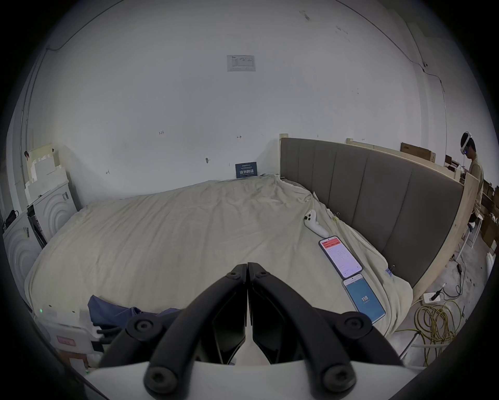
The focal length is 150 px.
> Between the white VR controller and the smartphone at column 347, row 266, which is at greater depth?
The white VR controller is more distant.
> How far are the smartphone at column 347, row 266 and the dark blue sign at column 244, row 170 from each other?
103.0cm
